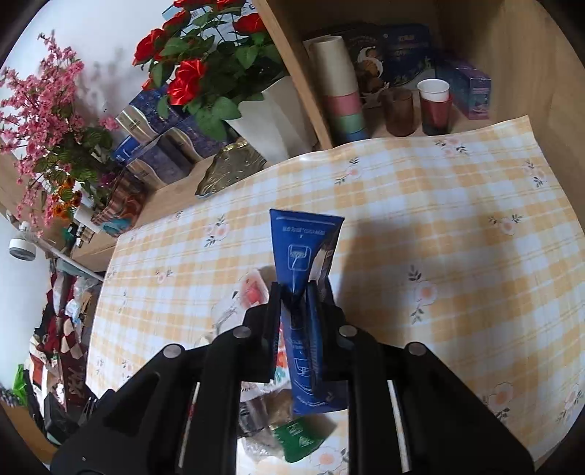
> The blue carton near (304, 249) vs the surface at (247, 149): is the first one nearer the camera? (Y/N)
Y
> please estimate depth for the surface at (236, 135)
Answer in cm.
Close to 65.9 centimeters.
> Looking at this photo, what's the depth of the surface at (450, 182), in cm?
Somewhere near 28.0 centimeters.
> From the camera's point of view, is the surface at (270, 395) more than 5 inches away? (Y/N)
Y
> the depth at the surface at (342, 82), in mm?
The camera is 309 millimeters from the surface at (342, 82).
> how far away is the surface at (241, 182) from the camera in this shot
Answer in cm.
About 47.1 centimeters.
